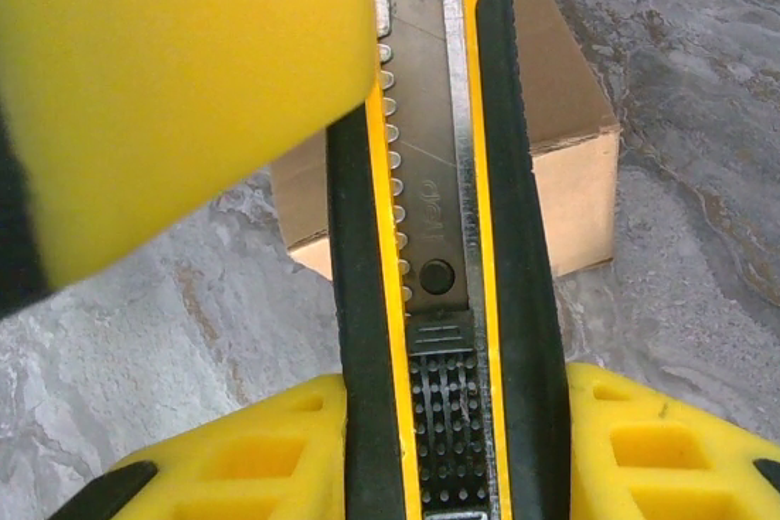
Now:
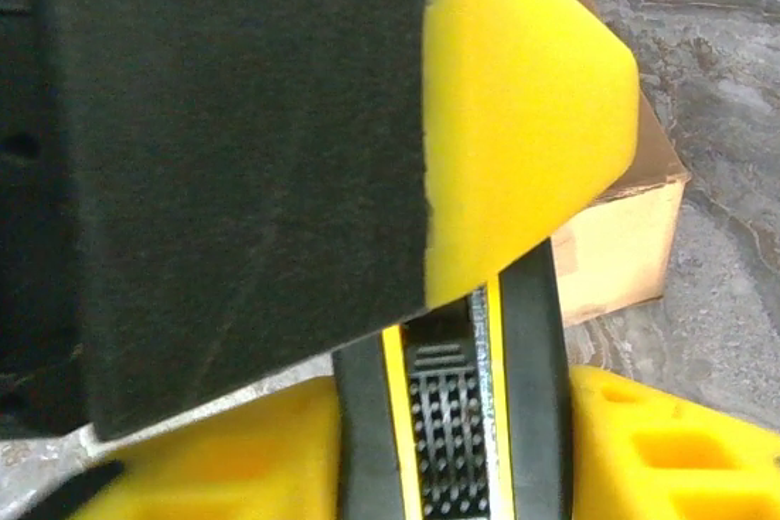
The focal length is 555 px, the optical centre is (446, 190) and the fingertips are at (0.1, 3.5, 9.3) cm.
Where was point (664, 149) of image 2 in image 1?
[598, 101]
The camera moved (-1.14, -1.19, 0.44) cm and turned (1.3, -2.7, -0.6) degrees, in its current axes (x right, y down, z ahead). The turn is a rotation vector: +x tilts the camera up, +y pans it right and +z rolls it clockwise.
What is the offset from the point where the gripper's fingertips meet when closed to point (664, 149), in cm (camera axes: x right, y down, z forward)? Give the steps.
In image 1: (598, 101)
Lens distortion: small
Corrected for the turn = (598, 101) rotated by (-1.3, 2.7, 0.6) degrees = (627, 114)
Disparity in x = 627 - 664 = -37 px
Pixels from centre = 627 - 446 = 181 px
Depth = (focal length * move right - pixels from centre * move ahead) / disparity = (555 * (-1.14) - 181 * 0.44) / (-37) = (-632.7 - 79.64) / (-37) = -712.34 / (-37) = 19.3 cm
Right of the camera = (x - centre x) * depth / focal length = (664 - 446) * 19.3 / 555 = 7.6 cm
Down from the camera = (y - centre y) * depth / focal length = (149 - 190) * 19.3 / 555 = -1.4 cm
From the fingertips = (right, down, depth) - fingertips = (7.6, -1.4, 19.3) - (0.1, 3.5, 9.3) = (7.5, -4.9, 10.0) cm
Between the fingers? no
